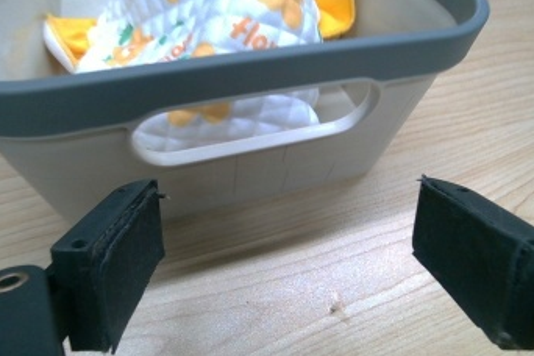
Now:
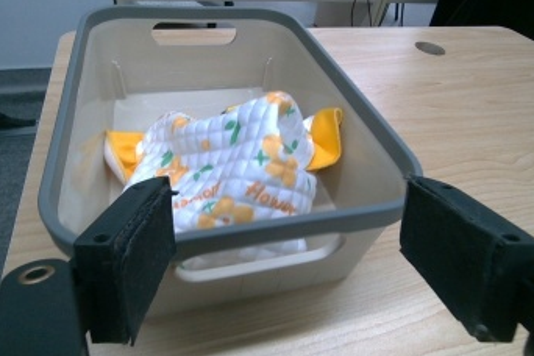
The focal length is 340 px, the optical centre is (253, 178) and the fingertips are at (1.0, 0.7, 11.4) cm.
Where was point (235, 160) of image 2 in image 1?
out of view
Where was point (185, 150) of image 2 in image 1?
[146, 14]
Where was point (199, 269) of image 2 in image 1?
[174, 150]
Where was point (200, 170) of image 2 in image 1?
[168, 32]
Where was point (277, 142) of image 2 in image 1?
out of view
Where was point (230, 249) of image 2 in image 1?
[215, 99]
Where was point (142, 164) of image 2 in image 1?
[95, 47]
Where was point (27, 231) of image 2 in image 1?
out of view
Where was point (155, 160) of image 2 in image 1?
[111, 39]
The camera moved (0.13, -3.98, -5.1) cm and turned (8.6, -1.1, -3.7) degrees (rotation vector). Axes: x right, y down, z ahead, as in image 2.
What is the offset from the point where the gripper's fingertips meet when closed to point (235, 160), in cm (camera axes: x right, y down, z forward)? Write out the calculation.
In image 1: out of view, so can't triangulate
Estimated depth: about 18.8 cm
Right of the camera = (x - centre x) * depth / focal length = (235 - 253) * 18.8 / 340 = -1.0 cm
Down from the camera = (y - centre y) * depth / focal length = (160 - 178) * 18.8 / 340 = -1.0 cm
Offset = (right, down, depth) - fingertips = (-1.0, -1.0, 18.8) - (1.0, 0.7, 11.4) = (-2.0, -1.7, 7.4) cm
If I closed now, would that point be between the fingertips? no
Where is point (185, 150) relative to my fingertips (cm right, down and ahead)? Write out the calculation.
In image 1: (146, 14)
Lens distortion: small
Corrected for the turn = (146, 14) rotated by (-8.6, 1.1, 3.7) degrees = (168, 68)
Shift in y = 68 - 150 = -82 px
Pixels from centre = 68 - 178 = -110 px
Depth = (focal length * move down - pixels from centre * move ahead) / shift = (340 * (-3.98) - (-110) * (-5.1)) / (-82) = (-1353.2 - 561) / (-82) = -1914.2 / (-82) = 23.3 cm
Right of the camera = (x - centre x) * depth / focal length = (185 - 253) * 23.3 / 340 = -4.7 cm
Down from the camera = (y - centre y) * depth / focal length = (150 - 178) * 23.3 / 340 = -1.9 cm
Offset = (right, down, depth) - fingertips = (-4.7, -1.9, 23.3) - (1.0, 0.7, 11.4) = (-5.7, -2.6, 11.9) cm
If I closed now, would that point be between the fingertips? no
